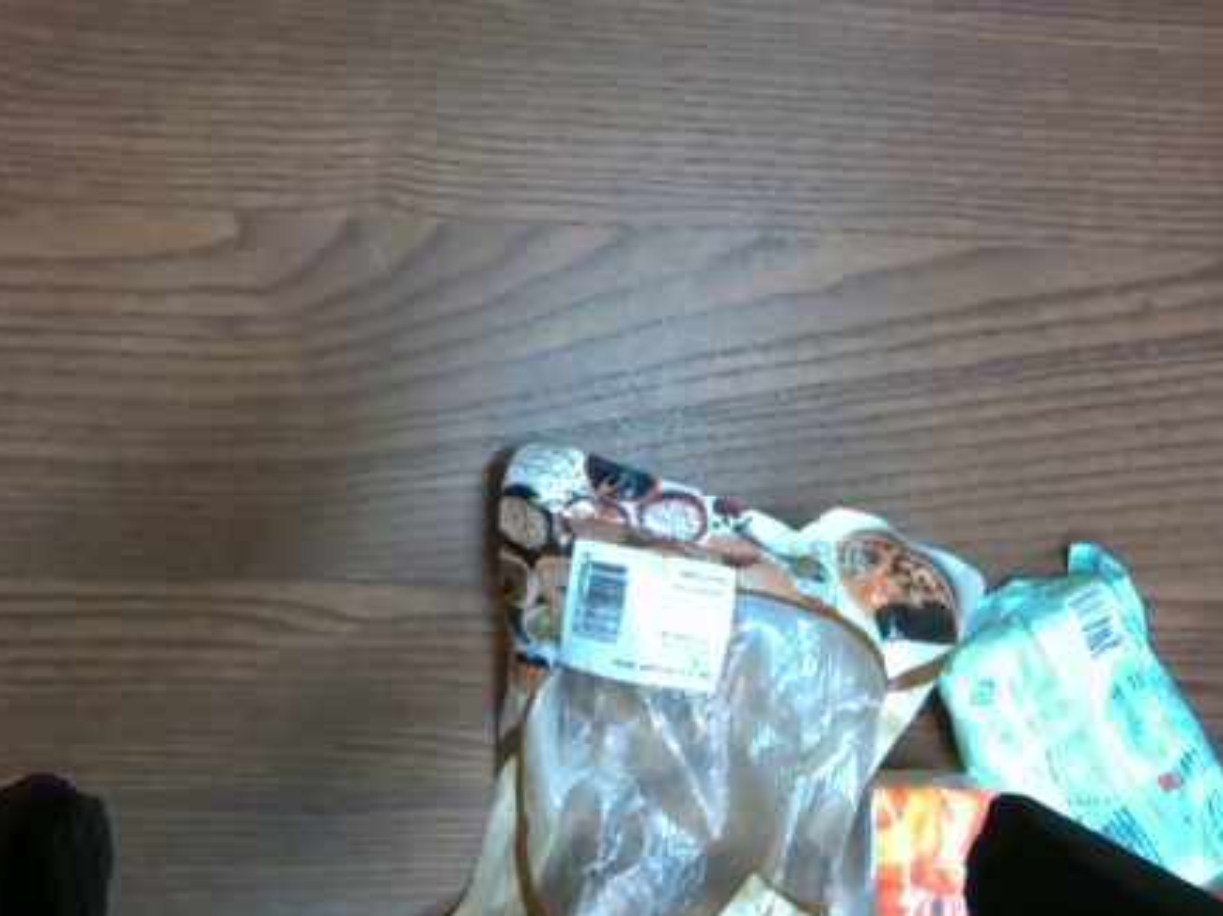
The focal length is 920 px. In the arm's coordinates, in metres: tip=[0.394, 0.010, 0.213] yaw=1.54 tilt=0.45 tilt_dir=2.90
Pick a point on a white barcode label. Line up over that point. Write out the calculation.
White barcode label: pixel (649, 604)
Going straight down, the gripper lands at: (464, 599)
Error right in the picture ≈ 0.053 m
Error up in the picture ≈ 0.004 m
Picture right, in the arm's axes = (cos(yaw), sin(yaw)) = (cos(1.54), sin(1.54)) = (0.031, 1.000)
Picture up, in the arm's axes = (-sin(yaw), cos(yaw)) = (-1.000, 0.031)
Move = error right * picture right + error up * picture up = 0.053 * (0.031, 1.000) + 0.004 * (-1.000, 0.031) = (-0.002, 0.053) m
Goal = tip + move = (0.394, 0.010) + (-0.002, 0.053) = (0.392, 0.063) m
Distance to move = sqrt((-0.002)^2 + 0.053^2) = 0.053 m
Lined up already (within 0.02 m)? 0.053 >= 0.02, so no
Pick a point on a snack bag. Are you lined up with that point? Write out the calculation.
Snack bag: pixel (1075, 722)
Going straight down, the gripper lands at: (464, 599)
Error right in the picture ≈ 0.210 m
Error up in the picture ≈ -0.042 m
Picture right, in the arm's axes = (cos(yaw), sin(yaw)) = (cos(1.54), sin(1.54)) = (0.031, 1.000)
Picture up, in the arm's axes = (-sin(yaw), cos(yaw)) = (-1.000, 0.031)
Move = error right * picture right + error up * picture up = 0.210 * (0.031, 1.000) + (-0.042) * (-1.000, 0.031) = (0.049, 0.209) m
Goal = tip + move = (0.394, 0.010) + (0.049, 0.209) = (0.443, 0.219) m
Distance to move = sqrt(0.049^2 + 0.209^2) = 0.215 m
Lined up (within 0.02 m)? 0.215 >= 0.02, so no
